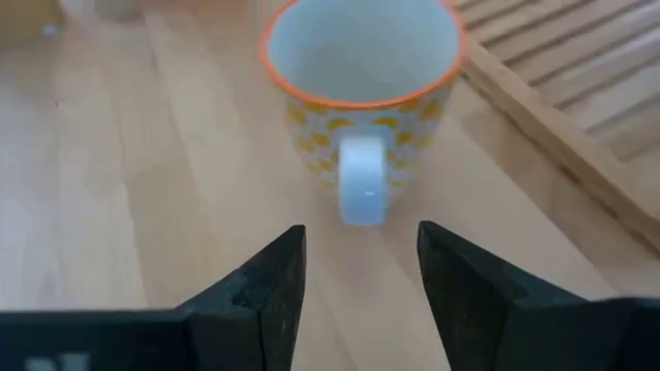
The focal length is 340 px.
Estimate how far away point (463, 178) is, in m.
0.219
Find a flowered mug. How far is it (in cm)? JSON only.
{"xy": [361, 56], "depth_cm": 14.9}
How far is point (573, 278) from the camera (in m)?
0.179
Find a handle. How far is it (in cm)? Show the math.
Pixel: (363, 147)
Endpoints: (361, 134), (363, 225)
Size in the image = √((363 − 361)² + (225 − 134)²) = 91 px
Real size ≈ 3.4 cm
Distance = focal length × real size / size in the image = 340 × 3.4 / 91 = 12.7 cm
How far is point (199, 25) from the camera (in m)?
0.340
